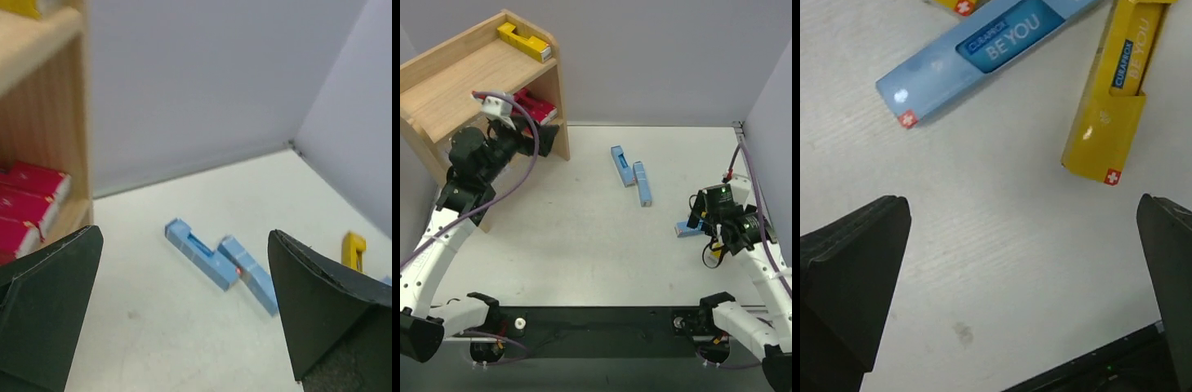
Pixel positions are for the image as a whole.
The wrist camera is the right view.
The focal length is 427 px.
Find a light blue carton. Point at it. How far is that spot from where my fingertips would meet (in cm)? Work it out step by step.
Where the fingertips would meet: at (1016, 197), depth ~ 14.9 cm
Light blue carton: at (1001, 31), depth ~ 27.5 cm
Forward = object depth - fingertip depth = 27.5 - 14.9 = 12.6 cm
Right of the fingertips ~ -1.2 cm
Down from the fingertips ~ -9.1 cm
Total distance = sqrt(forward**2 + right**2 + down**2) = sqrt(12.6**2 + (-1.2)**2 + (-9.1)**2) = 15.6 cm
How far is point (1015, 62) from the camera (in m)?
0.303
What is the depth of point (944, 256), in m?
0.317
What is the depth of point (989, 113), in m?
0.306
